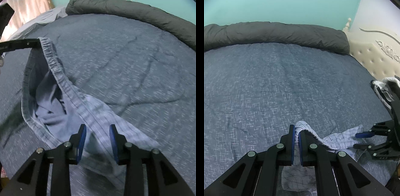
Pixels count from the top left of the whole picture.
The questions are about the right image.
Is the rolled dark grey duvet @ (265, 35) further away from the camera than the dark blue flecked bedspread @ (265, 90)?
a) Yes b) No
a) Yes
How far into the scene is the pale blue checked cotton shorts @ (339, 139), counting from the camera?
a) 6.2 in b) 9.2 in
b) 9.2 in
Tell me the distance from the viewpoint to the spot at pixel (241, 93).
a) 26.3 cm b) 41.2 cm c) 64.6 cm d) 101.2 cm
a) 26.3 cm
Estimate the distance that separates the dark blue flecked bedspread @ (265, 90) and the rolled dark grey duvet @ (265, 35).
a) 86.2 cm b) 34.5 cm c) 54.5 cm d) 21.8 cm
c) 54.5 cm
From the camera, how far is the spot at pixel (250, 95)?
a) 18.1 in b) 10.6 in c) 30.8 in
b) 10.6 in
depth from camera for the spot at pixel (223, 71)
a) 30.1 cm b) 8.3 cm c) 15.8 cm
a) 30.1 cm
